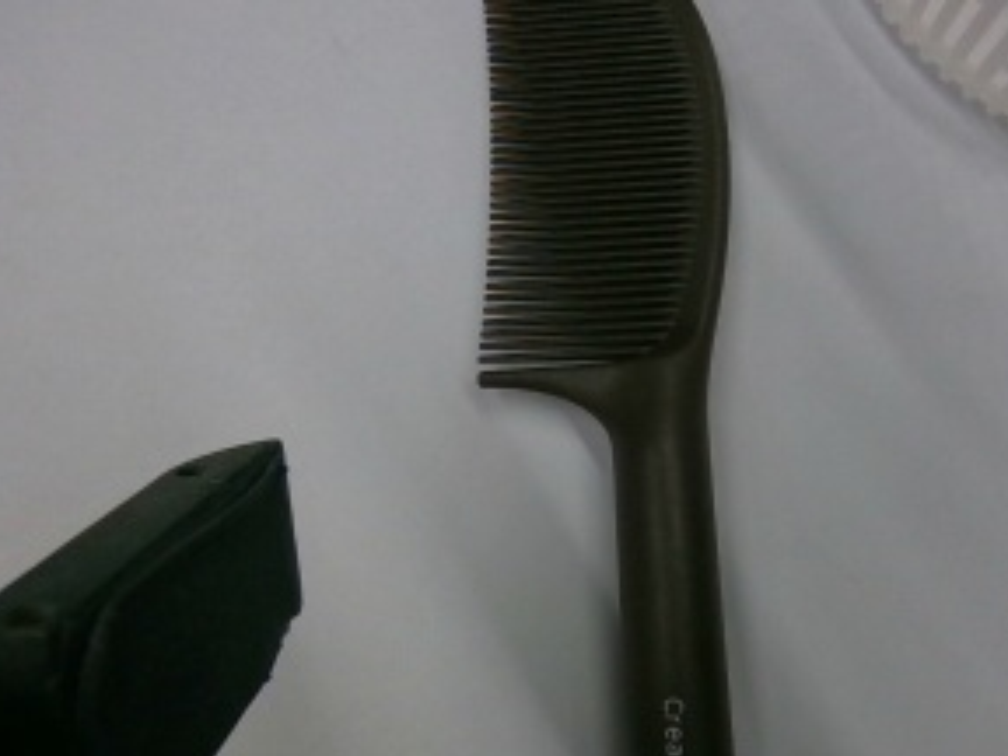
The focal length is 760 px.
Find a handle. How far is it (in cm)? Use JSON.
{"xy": [663, 470], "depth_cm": 13.9}
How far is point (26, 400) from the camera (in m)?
0.155
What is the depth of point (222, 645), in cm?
7.0
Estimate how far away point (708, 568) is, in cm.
13.5
